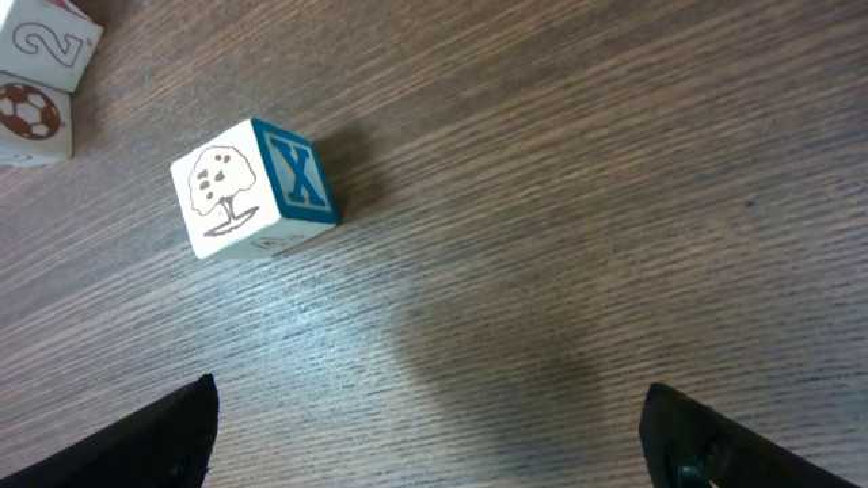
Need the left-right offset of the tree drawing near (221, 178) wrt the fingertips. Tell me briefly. Just about 57 mm to the left.
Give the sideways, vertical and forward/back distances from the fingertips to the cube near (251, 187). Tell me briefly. It's 47 mm to the left, 36 mm up and 39 mm forward.
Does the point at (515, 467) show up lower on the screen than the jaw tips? Yep.
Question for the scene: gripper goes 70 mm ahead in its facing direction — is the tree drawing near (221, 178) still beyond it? nope
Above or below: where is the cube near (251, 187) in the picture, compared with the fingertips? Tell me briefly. In the picture, the cube near (251, 187) is above the fingertips.
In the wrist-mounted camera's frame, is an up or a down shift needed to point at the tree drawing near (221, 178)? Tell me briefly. Up, as the camera sees it.
